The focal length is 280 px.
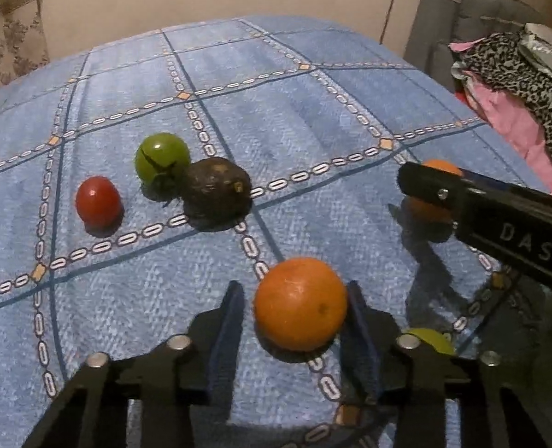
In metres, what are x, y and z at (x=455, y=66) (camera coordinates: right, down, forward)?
(0.881, -0.782, 1.037)

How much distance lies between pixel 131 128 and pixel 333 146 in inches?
6.33

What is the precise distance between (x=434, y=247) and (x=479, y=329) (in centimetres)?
5.9

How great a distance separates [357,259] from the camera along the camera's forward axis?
0.484 ft

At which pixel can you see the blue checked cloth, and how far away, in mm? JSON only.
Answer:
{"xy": [147, 294], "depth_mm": 126}

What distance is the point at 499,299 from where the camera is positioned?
5.19 inches

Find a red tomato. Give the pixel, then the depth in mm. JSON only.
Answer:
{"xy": [97, 200], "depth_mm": 131}

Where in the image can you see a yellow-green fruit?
[431,340]

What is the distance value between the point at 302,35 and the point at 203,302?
0.373 meters

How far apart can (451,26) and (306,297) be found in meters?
1.669

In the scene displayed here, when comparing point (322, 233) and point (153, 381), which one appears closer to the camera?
point (153, 381)

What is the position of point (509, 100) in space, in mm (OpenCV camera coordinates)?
(1021, -545, 837)

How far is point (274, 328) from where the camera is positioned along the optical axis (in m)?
0.099

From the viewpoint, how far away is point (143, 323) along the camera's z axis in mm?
117

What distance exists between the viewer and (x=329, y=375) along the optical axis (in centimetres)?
11.2

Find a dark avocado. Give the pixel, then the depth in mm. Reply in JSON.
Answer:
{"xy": [215, 188], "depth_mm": 138}

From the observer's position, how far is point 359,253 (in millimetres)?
150

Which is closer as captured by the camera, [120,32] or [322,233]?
[322,233]

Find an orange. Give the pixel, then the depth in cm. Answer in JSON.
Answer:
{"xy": [300, 305], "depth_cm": 9.8}

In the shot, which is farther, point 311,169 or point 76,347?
point 311,169

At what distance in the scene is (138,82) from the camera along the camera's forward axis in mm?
241

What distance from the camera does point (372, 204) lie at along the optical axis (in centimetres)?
17.0

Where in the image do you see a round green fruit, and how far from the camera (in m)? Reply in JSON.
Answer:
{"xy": [163, 158], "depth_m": 0.144}
